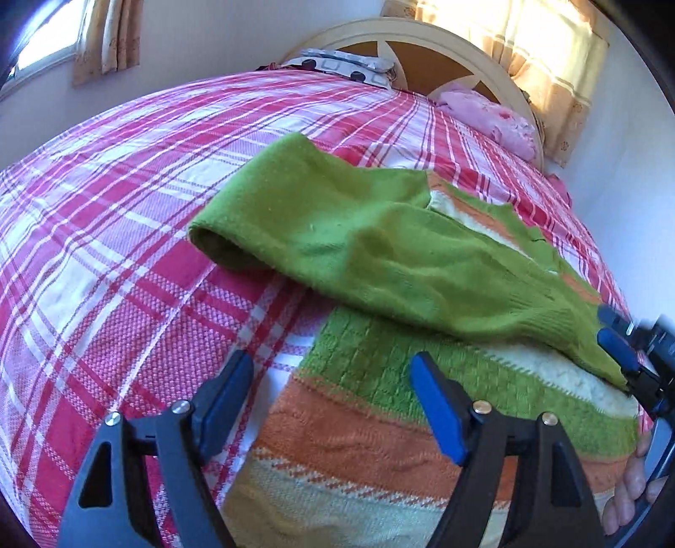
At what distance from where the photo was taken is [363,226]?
139 mm

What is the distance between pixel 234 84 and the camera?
1.671 feet

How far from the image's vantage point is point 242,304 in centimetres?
12.4

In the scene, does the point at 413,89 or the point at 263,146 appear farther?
the point at 413,89

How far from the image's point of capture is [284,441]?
80 millimetres

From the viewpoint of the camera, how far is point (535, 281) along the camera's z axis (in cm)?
17.1

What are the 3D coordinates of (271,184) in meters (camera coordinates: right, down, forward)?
(-0.035, -0.061, 0.141)

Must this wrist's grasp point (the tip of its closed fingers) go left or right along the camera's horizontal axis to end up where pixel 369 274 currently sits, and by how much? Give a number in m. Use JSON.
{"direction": "right", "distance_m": 0.020}

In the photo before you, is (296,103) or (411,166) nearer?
(411,166)

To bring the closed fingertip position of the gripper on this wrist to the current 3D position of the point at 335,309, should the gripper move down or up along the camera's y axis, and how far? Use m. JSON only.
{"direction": "up", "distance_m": 0.025}

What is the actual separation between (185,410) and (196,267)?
89 millimetres

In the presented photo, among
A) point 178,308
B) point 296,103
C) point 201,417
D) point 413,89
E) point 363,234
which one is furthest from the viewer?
point 413,89

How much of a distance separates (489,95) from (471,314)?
5.579ft

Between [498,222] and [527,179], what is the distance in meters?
0.566

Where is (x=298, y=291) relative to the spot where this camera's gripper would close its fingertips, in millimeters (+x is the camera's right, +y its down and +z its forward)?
(-17, -33, 11)

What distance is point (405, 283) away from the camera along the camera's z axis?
0.129 m

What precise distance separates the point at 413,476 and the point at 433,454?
1.3 centimetres

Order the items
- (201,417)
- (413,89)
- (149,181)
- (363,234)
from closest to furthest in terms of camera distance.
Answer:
(201,417) → (363,234) → (149,181) → (413,89)

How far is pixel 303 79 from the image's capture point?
2.359 ft

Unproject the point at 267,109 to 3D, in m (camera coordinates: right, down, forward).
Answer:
(-0.100, -0.284, 0.331)

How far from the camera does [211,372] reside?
10.0 cm

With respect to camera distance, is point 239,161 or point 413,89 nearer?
point 239,161

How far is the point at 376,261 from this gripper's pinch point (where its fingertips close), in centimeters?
5.4

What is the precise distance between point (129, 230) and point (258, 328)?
0.395ft

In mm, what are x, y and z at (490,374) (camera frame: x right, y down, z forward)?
(87, 47, 114)

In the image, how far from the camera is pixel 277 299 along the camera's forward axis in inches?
5.25

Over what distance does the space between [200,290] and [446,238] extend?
0.161 metres
